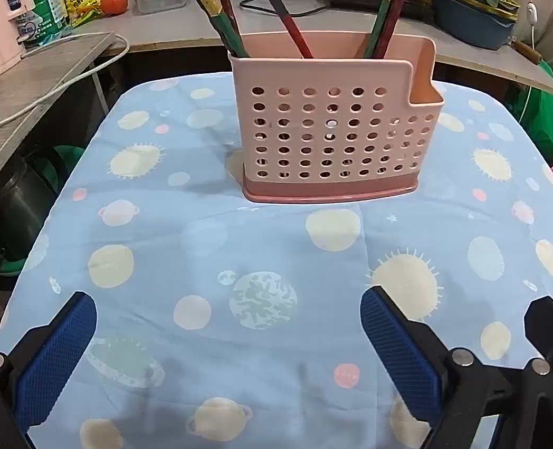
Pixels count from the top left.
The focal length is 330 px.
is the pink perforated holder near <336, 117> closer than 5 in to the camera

No.

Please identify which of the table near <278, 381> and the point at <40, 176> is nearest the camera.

The table near <278, 381> is the nearer one.

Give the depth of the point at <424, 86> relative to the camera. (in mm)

Roughly 271 mm from the viewpoint.

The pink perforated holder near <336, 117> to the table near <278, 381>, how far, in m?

Roughly 0.202 m.

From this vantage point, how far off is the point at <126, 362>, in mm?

I'd say 213 mm.

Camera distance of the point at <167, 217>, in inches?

Roughly 11.8 in from the viewpoint.

